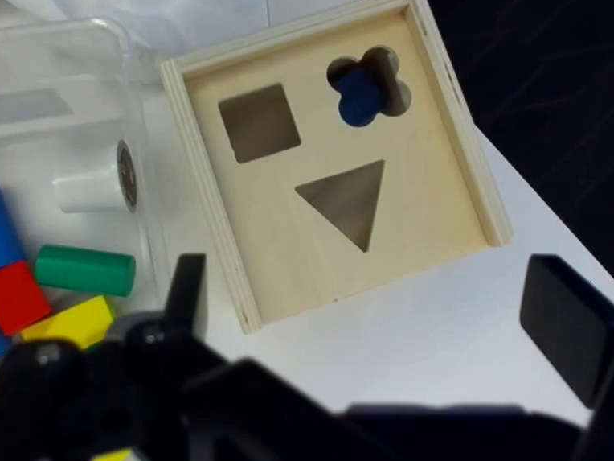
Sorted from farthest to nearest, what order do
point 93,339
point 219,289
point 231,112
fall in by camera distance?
point 219,289, point 93,339, point 231,112

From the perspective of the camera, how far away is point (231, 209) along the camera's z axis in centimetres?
29.2

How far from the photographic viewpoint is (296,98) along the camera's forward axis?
30.0cm

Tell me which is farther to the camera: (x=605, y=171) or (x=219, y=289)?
(x=605, y=171)

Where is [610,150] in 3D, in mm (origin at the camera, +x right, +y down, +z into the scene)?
(616, -165, 1266)

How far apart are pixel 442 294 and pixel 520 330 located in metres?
0.060

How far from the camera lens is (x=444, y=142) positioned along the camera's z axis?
12.20 inches

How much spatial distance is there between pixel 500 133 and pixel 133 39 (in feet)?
3.252

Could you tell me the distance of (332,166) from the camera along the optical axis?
301 mm

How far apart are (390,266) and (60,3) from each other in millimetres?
275

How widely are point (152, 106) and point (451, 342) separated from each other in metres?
0.268

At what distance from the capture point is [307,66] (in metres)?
0.300

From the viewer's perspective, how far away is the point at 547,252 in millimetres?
443

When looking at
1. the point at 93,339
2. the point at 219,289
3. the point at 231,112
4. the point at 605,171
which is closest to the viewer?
the point at 231,112

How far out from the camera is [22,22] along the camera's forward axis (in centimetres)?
39.5

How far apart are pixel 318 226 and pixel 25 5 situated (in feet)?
0.820

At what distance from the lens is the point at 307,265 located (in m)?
0.295

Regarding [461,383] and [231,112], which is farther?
[461,383]

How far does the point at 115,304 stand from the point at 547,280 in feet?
1.015

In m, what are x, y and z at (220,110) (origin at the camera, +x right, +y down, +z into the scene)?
(-0.044, -0.060, 0.291)

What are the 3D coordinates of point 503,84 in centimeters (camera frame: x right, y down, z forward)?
(39.9, -30.1, 124.2)

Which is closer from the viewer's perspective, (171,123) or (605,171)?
(171,123)

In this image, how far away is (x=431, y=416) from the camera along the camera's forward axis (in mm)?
99
